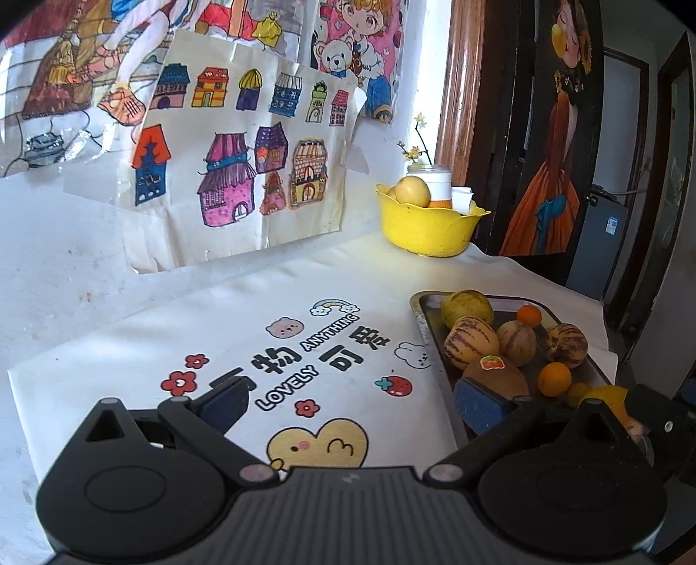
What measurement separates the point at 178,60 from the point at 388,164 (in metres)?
0.469

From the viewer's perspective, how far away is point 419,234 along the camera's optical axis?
521mm

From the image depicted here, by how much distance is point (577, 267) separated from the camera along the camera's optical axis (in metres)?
1.517

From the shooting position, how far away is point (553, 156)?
0.863 m

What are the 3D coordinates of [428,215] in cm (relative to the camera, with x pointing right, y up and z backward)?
(12.3, 13.7, -48.9)

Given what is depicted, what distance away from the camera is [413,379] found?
0.274 m

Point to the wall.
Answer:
(72,246)

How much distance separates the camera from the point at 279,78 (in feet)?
1.063

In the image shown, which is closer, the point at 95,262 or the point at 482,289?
the point at 95,262

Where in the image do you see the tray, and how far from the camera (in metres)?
[420, 304], 0.382 metres

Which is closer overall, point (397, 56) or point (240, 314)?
point (240, 314)

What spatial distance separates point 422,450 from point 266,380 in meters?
0.133

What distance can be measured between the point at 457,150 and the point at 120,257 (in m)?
0.622

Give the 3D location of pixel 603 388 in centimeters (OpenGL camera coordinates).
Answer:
(20.9, -7.2, -19.8)

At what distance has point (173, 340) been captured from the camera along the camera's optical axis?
0.901 ft

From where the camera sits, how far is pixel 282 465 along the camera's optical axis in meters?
0.183

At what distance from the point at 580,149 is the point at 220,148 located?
1.321 metres

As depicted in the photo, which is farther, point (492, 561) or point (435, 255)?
point (435, 255)

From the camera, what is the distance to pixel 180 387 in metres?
0.225
